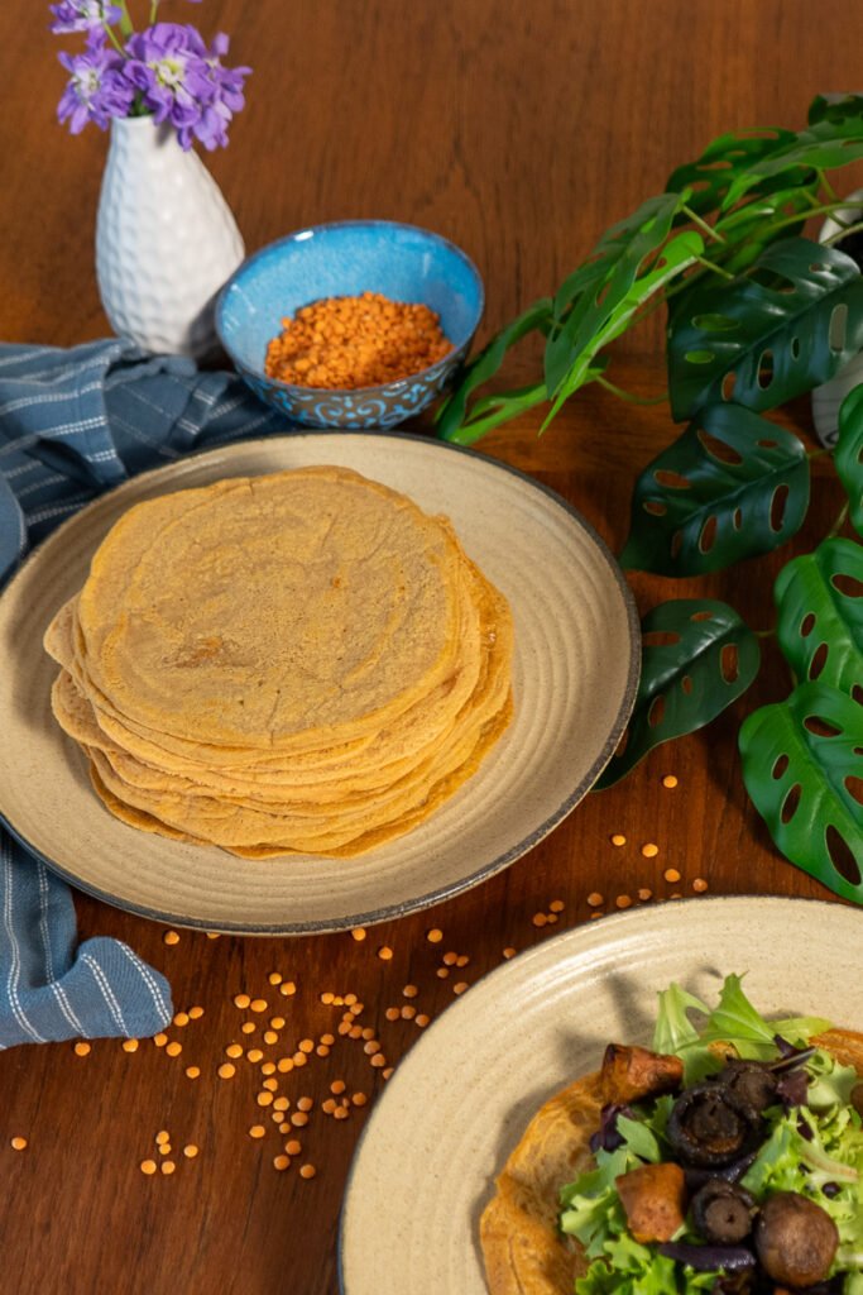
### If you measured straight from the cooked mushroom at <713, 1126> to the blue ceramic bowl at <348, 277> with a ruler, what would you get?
~524 millimeters

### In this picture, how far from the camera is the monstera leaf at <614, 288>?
977 millimeters or so.

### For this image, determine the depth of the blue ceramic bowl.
I'd estimate 1154 millimeters.

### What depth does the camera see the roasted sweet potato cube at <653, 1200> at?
It's about 791 millimeters away.

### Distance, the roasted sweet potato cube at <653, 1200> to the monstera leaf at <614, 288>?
Just about 398 millimeters.

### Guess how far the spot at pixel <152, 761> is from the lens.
Close to 911 millimeters.

